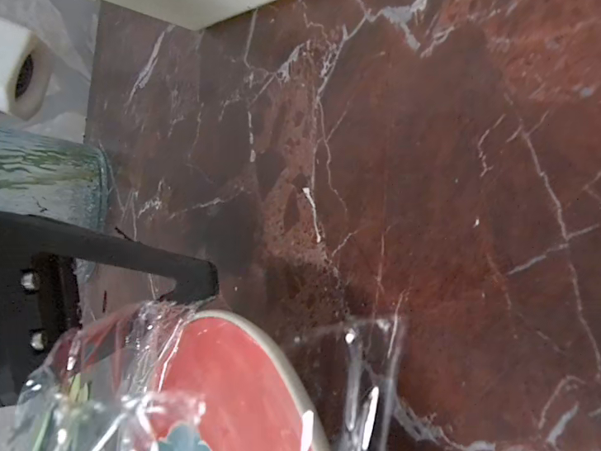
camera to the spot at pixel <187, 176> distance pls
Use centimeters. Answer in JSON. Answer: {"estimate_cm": 37.9}
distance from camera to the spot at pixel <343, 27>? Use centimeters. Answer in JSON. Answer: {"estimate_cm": 23.3}
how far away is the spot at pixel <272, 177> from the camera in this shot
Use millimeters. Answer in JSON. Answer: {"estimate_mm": 276}
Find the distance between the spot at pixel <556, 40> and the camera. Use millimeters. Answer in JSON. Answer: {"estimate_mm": 136}
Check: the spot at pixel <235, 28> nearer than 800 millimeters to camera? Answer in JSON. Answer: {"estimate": true}
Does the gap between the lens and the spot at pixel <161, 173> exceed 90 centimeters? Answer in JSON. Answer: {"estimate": false}
